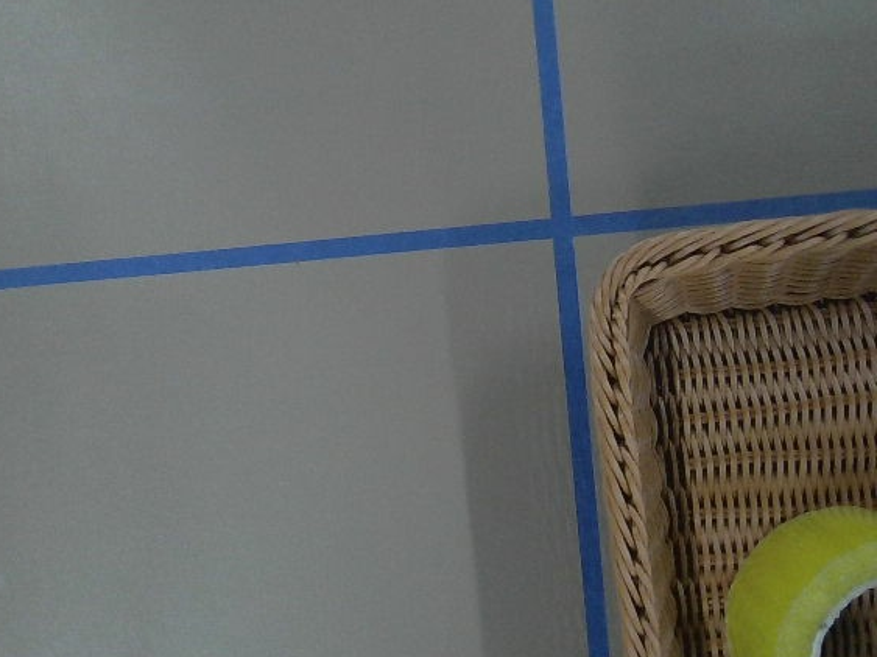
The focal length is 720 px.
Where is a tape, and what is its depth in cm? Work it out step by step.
Position in the image: (812, 564)
Edges: (728, 602), (849, 602)
Size in the image = 849 - 728 = 121 px
True size: about 5.2 cm
Depth = focal length * true size / size in the image = 720 * 5.2 / 121 = 30.9 cm
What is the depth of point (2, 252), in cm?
38.5
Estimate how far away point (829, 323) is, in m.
0.340
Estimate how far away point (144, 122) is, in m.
0.379
